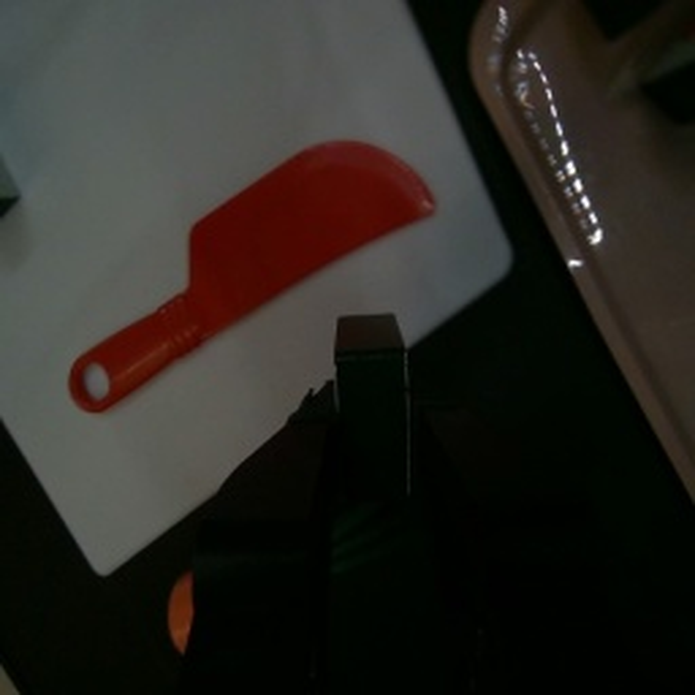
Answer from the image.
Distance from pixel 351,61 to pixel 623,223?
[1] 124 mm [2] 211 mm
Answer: 1
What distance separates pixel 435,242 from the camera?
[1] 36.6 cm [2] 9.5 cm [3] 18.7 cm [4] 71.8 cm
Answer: 3
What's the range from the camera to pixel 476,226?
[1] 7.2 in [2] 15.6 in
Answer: 1
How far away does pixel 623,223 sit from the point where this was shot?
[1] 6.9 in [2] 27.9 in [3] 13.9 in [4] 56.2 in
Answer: 1
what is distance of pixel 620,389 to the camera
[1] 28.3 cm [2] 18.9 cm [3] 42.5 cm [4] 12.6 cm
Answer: 2
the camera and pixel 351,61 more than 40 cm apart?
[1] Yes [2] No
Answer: 2
